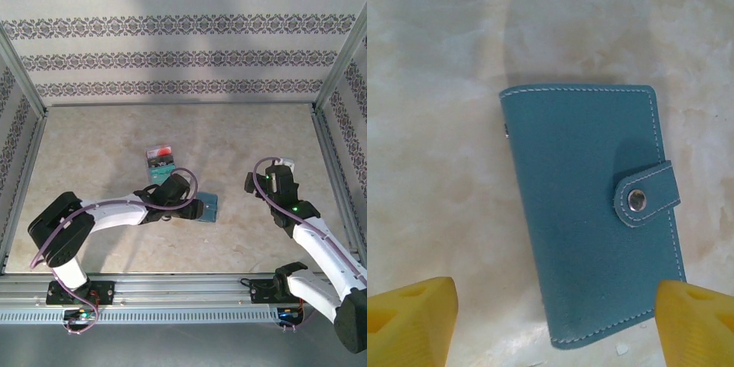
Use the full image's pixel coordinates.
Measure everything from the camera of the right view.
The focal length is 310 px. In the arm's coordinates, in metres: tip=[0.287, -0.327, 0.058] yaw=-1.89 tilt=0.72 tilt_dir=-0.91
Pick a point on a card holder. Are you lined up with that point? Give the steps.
Card holder: pixel (590, 212)
Where the gripper would land if lowered straight down: (512, 273)
Error right in the picture ≈ 0.025 m
Error up in the picture ≈ 0.026 m
Picture right, in the arm's axes = (cos(yaw), sin(yaw)) = (cos(-1.89), sin(-1.89)) = (-0.314, -0.949)
Picture up, in the arm's axes = (-sin(yaw), cos(yaw)) = (0.949, -0.314)
Move = error right × picture right + error up × picture up = 0.025 × (-0.314, -0.949) + 0.026 × (0.949, -0.314) = (0.017, -0.032) m
Goal = tip + move = (0.287, -0.327) + (0.017, -0.032) = (0.304, -0.359) m
Distance to move = √(0.017² + (-0.032)²) = 0.036 m
Lined up (within 0.02 m)? 0.036 ≥ 0.02, so no
